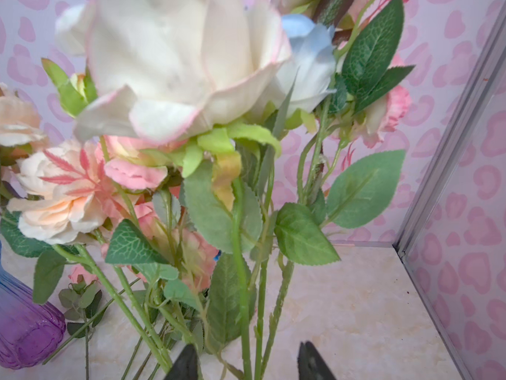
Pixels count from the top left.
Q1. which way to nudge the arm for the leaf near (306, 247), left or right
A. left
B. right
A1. B

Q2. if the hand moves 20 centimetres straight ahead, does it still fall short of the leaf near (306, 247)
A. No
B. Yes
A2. A

